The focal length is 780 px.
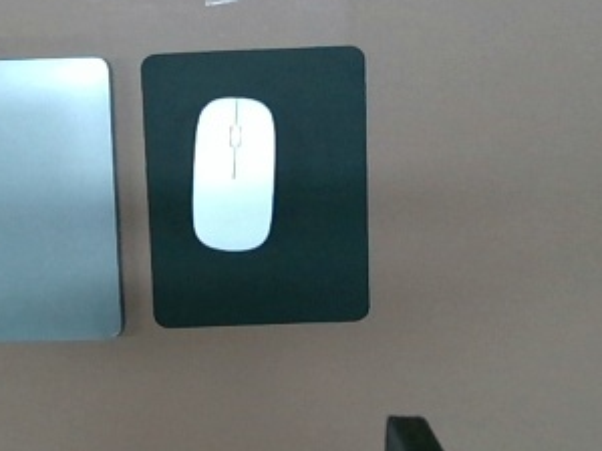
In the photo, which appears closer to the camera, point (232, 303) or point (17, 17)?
point (17, 17)

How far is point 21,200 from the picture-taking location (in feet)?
1.822

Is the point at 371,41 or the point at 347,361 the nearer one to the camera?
the point at 371,41

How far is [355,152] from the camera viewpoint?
0.583m

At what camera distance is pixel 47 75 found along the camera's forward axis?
53.7 centimetres

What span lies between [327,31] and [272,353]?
246mm

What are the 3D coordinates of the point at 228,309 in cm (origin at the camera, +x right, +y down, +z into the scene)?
(-5.6, 6.3, 60.0)

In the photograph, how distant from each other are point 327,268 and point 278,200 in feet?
0.210

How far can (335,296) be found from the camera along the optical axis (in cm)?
60.7

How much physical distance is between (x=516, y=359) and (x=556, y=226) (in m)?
0.107

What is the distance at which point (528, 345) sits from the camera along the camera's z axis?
2.074ft

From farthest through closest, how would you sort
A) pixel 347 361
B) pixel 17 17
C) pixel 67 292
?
pixel 347 361, pixel 67 292, pixel 17 17

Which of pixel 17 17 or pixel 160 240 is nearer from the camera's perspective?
pixel 17 17

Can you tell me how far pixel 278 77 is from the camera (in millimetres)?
564

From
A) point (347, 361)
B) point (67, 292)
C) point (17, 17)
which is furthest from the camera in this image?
point (347, 361)

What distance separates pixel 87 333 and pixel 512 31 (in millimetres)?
385

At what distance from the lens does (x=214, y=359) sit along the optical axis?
60.8cm

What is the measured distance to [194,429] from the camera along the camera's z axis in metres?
0.620

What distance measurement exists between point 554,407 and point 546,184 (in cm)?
17.6

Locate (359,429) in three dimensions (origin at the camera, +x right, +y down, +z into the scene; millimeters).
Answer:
(43, 157, 633)

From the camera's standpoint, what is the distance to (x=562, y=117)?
59.4 cm

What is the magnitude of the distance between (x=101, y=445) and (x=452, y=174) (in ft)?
1.117

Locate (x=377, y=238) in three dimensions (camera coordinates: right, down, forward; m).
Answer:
(0.056, 0.009, 0.600)
